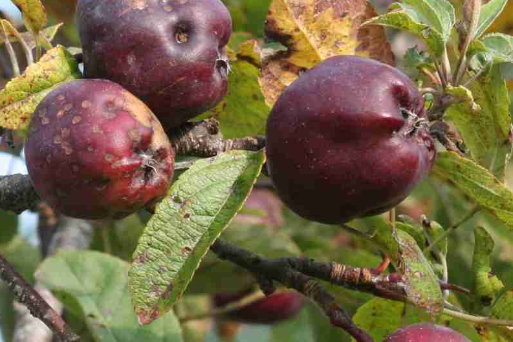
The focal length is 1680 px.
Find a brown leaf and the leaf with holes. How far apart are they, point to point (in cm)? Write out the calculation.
Brown leaf: pixel (317, 30), depth ~ 71.5 cm
Leaf with holes: pixel (187, 228), depth ~ 63.6 cm
Difference across the image ~ 9.7 cm
Depth difference = 71.5 - 63.6 = 7.9 cm
Distance = sqrt(difference across the image**2 + depth difference**2) = sqrt(9.7**2 + 7.9**2) = 12.5 cm
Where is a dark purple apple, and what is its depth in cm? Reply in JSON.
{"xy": [347, 140], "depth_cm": 64.3}
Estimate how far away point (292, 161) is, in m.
0.648
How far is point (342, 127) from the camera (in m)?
0.641
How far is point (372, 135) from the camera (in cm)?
64.1
